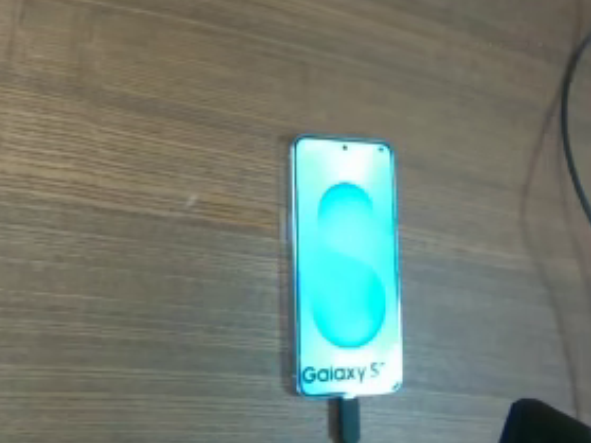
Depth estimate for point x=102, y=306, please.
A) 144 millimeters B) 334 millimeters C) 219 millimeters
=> B
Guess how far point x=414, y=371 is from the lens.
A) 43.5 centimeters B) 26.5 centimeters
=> A
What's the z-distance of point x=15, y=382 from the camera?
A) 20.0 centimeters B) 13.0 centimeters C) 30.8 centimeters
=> C
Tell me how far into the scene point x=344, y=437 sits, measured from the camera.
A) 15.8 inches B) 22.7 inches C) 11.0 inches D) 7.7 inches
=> A
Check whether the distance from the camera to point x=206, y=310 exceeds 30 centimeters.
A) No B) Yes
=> B
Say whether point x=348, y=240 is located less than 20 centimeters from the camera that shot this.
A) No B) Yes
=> A
